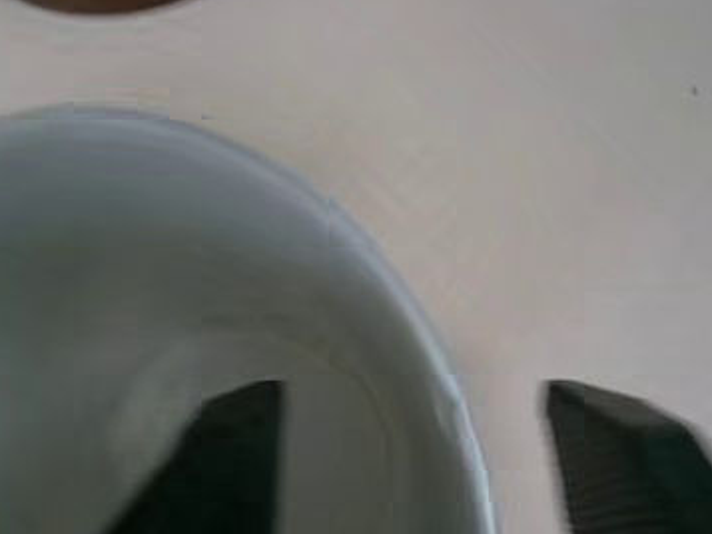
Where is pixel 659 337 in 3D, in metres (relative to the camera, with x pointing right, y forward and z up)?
(0.059, 0.155, -0.014)

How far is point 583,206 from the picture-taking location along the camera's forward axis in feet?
0.54

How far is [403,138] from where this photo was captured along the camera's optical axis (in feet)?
0.56

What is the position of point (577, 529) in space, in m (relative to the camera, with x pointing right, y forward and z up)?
(0.026, 0.089, -0.030)

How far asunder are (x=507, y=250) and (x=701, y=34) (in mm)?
62

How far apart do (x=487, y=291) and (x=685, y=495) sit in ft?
0.30

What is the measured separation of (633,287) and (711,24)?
60 mm

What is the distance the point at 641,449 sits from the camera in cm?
7.4

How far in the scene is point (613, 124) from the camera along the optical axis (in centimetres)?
16.8

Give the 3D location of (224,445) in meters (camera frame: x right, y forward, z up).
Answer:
(-0.013, 0.075, -0.017)

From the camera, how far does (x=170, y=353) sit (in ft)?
0.48

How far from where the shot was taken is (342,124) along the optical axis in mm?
172

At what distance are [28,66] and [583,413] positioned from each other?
5.95 inches

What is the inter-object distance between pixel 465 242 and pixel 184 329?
0.194 ft

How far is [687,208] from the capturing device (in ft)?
0.53

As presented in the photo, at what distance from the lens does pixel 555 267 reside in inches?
6.31

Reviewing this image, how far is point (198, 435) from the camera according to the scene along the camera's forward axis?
3.03 inches
